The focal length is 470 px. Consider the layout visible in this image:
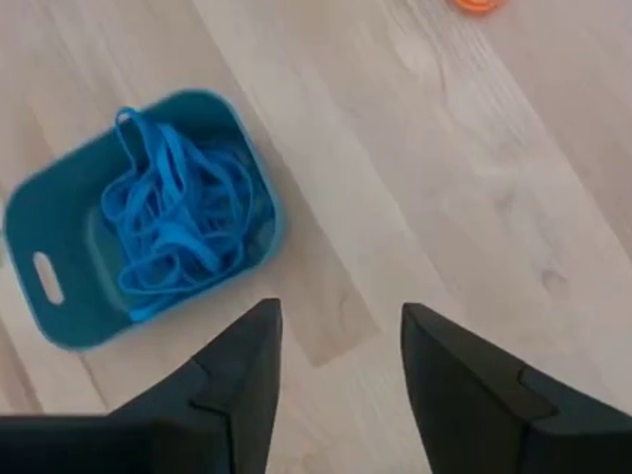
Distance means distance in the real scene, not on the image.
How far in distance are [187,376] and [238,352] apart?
1.0 centimetres

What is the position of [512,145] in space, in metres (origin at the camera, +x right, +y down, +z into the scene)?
(0.113, -0.053, 0.275)

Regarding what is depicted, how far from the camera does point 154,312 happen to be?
0.27 m

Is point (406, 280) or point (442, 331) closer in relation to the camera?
point (442, 331)

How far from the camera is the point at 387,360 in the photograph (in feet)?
0.93

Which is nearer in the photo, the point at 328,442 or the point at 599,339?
the point at 599,339

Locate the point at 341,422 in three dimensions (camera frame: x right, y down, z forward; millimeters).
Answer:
(15, 114, 287)

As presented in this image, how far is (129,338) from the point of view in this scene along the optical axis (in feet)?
1.02

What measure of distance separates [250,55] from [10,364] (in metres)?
0.28

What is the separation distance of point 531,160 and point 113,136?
0.774 feet

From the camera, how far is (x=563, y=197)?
270 mm

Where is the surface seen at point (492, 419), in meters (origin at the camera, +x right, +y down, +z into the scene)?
(0.025, 0.026, 0.067)

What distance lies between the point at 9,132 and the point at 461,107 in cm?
31.5

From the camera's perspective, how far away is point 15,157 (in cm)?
33.2

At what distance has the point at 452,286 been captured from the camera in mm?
278

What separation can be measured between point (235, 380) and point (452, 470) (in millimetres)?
42

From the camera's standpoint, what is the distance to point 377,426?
28.3 centimetres

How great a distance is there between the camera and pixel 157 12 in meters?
0.32

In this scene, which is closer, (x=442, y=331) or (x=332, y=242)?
(x=442, y=331)

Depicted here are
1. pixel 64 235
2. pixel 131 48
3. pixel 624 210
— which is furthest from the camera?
pixel 131 48

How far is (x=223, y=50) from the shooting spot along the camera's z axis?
307mm

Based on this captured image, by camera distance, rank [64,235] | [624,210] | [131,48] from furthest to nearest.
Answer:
[131,48] > [64,235] > [624,210]

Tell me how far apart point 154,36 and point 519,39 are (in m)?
0.23
